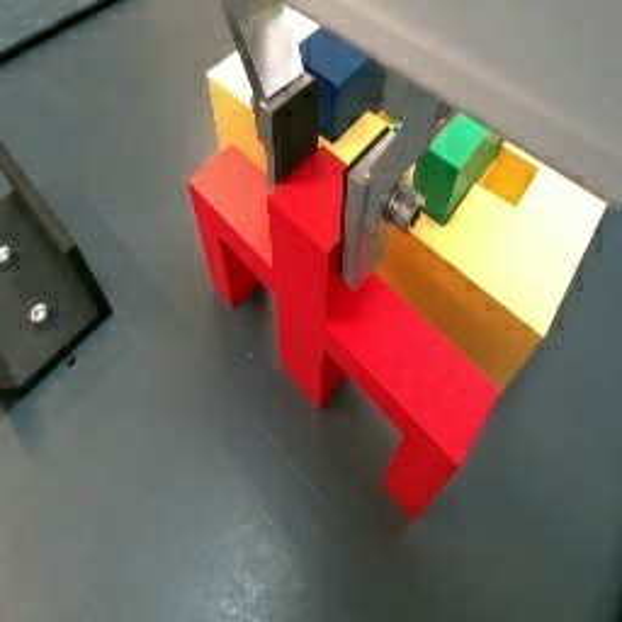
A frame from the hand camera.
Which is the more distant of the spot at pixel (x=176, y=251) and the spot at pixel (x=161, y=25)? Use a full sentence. Of the pair the spot at pixel (x=176, y=251) and the spot at pixel (x=161, y=25), the one farther out is the spot at pixel (x=161, y=25).
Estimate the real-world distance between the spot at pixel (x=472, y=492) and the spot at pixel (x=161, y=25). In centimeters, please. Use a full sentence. In the real scene, the spot at pixel (x=472, y=492) and the spot at pixel (x=161, y=25) are separated by 41.3 centimeters, point to point.
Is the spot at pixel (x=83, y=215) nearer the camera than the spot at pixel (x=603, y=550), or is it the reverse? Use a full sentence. Checking the spot at pixel (x=83, y=215) against the spot at pixel (x=603, y=550), the one with less depth is the spot at pixel (x=603, y=550).
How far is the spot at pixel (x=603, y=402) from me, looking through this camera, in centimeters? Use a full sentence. The distance from the camera to the spot at pixel (x=603, y=402) is 21.0 centimeters.
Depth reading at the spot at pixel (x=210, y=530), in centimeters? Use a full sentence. Measured from the camera, the spot at pixel (x=210, y=530) is 18.3 centimeters away.
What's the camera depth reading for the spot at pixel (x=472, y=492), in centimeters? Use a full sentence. Seen from the camera, the spot at pixel (x=472, y=492) lies at a depth of 19.0 centimeters.
